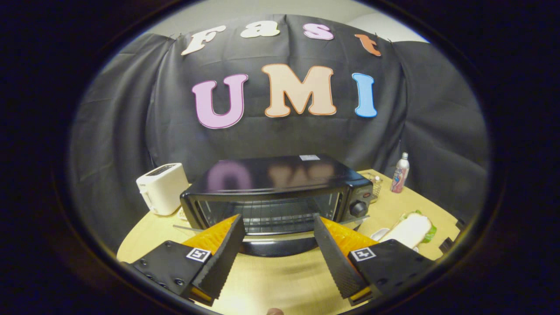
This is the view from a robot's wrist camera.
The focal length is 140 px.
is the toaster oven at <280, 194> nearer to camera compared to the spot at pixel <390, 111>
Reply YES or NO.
YES
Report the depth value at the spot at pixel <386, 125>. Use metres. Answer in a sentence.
The camera is separated from the spot at pixel <386, 125> by 0.699 m.
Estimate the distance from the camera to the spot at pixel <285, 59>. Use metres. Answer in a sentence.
From the viewpoint of this photo, the spot at pixel <285, 59> is 0.528 m away.
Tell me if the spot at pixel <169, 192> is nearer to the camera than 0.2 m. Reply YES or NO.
NO
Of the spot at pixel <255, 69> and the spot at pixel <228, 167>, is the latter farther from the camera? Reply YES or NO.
NO
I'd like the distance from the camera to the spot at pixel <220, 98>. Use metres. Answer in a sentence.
Relative to the camera, the spot at pixel <220, 98> sits at a depth of 0.575 m.
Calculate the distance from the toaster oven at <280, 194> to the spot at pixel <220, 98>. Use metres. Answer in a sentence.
As the crow flies, the toaster oven at <280, 194> to the spot at pixel <220, 98> is 0.626 m.
